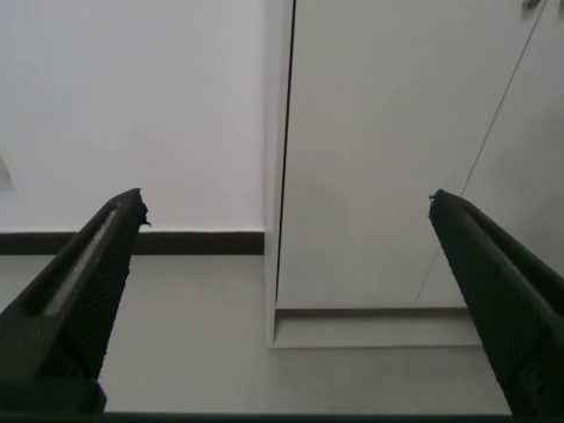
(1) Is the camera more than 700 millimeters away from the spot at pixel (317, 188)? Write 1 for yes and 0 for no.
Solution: 0
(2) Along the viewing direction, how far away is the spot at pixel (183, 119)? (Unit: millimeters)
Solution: 649
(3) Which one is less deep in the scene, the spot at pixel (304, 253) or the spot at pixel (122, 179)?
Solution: spot at pixel (304, 253)
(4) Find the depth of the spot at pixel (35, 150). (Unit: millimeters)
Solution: 655
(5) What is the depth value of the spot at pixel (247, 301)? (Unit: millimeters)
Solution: 746
